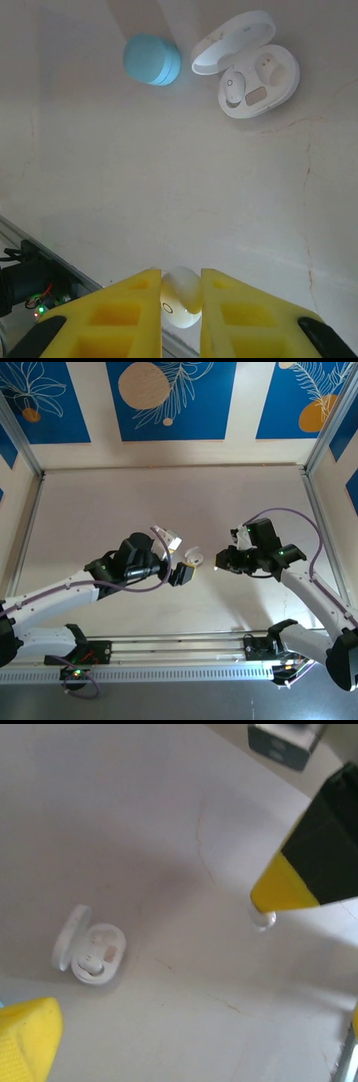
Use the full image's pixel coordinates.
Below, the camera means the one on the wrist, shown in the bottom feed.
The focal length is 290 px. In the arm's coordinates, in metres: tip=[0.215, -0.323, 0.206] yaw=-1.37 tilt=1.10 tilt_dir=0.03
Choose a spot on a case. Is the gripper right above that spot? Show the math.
Case: at (90, 951)
Spot straight below the gripper: (138, 1073)
Error right in the picture ≈ -0.057 m
Error up in the picture ≈ 0.092 m
Picture right, in the arm's axes = (cos(yaw), sin(yaw)) = (cos(-1.37), sin(-1.37)) = (0.199, -0.980)
Picture up, in the arm's axes = (-sin(yaw), cos(yaw)) = (0.980, 0.199)
Move = error right · picture right + error up · picture up = -0.057 · (0.199, -0.980) + 0.092 · (0.980, 0.199) = (0.079, 0.074) m
New position = tip + move = (0.215, -0.323) + (0.079, 0.074) = (0.294, -0.249) m
Distance to move = √(0.079² + 0.074²) = 0.108 m
Lined up (within 0.02 m)? 0.108 ≥ 0.02, so no
